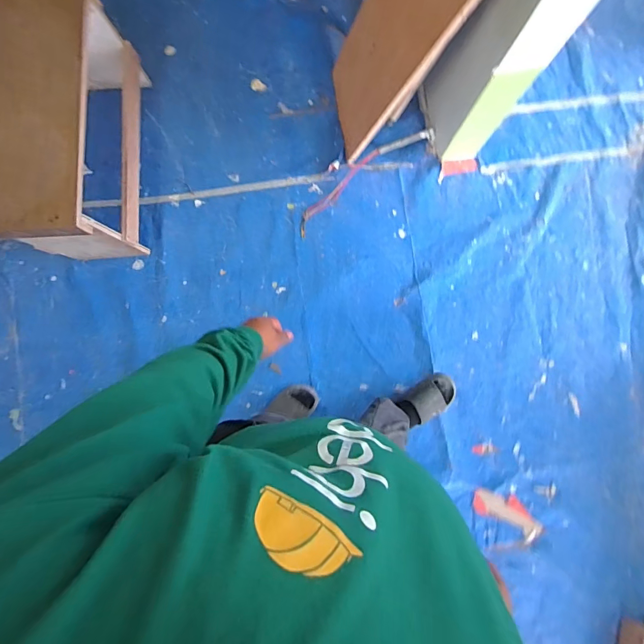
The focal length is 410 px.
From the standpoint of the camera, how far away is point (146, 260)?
1.43 metres

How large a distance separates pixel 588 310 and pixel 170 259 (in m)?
1.48

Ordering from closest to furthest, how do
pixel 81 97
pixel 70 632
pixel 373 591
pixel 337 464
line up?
pixel 70 632 → pixel 373 591 → pixel 337 464 → pixel 81 97

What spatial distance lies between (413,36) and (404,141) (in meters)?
0.47

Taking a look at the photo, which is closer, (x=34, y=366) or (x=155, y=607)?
(x=155, y=607)

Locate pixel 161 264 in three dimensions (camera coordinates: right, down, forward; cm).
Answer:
(-56.8, -21.2, 142.8)

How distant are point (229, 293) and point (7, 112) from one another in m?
0.78

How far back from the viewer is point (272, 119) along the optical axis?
1468 mm

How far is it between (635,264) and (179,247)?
1.62m

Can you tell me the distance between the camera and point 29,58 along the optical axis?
39.39 inches

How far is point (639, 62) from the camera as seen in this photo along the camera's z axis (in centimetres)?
146.9

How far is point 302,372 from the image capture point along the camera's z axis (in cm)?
143.2

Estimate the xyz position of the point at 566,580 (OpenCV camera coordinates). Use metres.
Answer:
(0.770, 0.798, 1.370)

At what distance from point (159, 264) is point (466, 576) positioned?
53.66 inches

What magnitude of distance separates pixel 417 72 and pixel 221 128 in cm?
79.1

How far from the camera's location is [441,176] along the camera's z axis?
1.44 meters

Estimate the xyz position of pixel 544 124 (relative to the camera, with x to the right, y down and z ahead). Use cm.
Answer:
(84.7, -75.6, 145.0)

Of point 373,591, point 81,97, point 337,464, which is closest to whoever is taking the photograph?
point 373,591

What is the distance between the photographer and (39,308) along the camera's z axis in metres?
1.43

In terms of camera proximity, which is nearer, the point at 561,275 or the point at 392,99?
the point at 392,99

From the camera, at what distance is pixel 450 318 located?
1413mm

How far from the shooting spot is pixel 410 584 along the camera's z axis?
268mm
